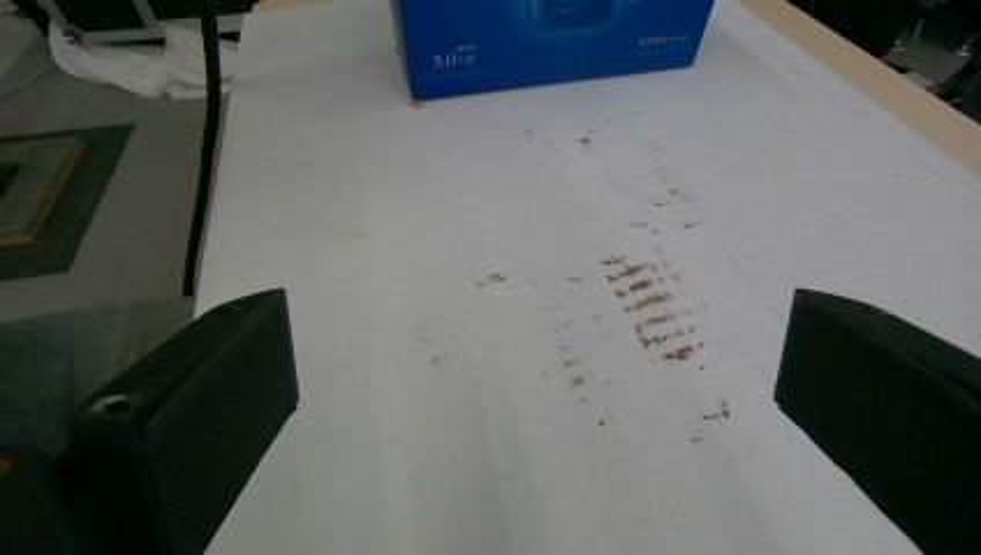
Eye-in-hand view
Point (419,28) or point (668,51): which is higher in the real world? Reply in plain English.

Of point (419,28) and point (668,51), point (419,28) is higher.

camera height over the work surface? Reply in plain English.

The lens's height over the work surface is 21.7 cm.

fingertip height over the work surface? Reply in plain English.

The tool tip's height over the work surface is 12.7 cm.

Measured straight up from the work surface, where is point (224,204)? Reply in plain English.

Point (224,204) is 0.0 cm above the work surface.

